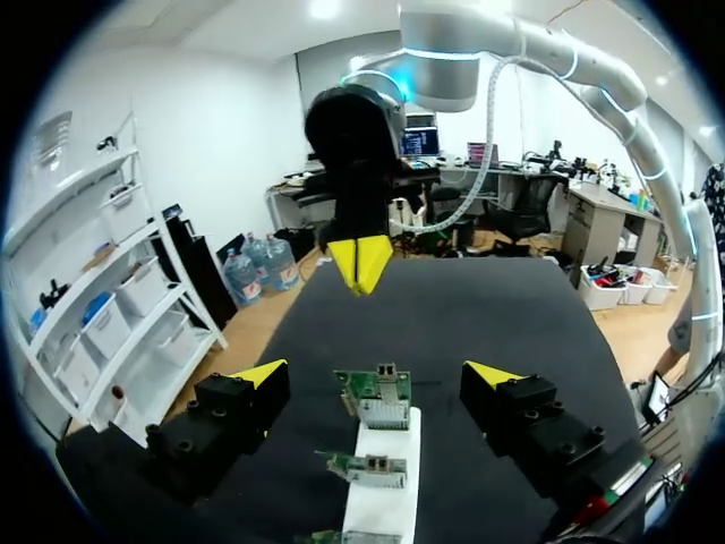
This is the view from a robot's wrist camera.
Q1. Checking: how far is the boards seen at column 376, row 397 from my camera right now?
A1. 0.21 meters.

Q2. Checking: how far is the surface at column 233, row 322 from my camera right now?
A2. 1.67 meters.

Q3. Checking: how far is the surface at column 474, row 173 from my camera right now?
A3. 2.22 meters.

